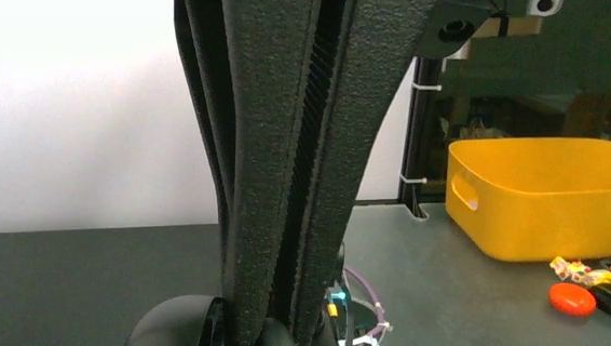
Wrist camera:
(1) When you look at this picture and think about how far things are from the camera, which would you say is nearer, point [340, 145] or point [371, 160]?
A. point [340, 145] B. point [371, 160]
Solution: A
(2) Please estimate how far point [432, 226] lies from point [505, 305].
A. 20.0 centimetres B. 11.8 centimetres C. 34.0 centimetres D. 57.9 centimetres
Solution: A
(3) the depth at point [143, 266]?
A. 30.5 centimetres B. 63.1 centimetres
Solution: B
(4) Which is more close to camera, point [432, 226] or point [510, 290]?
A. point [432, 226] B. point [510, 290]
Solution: B
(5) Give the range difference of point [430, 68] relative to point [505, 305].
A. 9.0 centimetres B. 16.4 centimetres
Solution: B
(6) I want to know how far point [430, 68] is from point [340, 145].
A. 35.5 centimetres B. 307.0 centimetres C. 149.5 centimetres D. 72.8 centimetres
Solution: D
